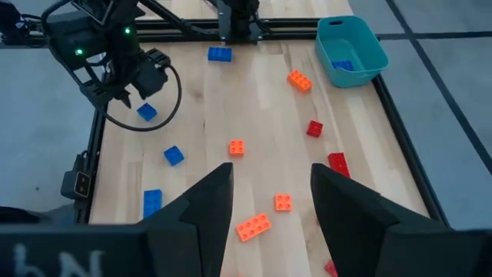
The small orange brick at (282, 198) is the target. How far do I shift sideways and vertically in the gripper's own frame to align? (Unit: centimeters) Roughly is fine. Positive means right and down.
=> [7, 25]
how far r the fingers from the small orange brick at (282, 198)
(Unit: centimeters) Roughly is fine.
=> 43
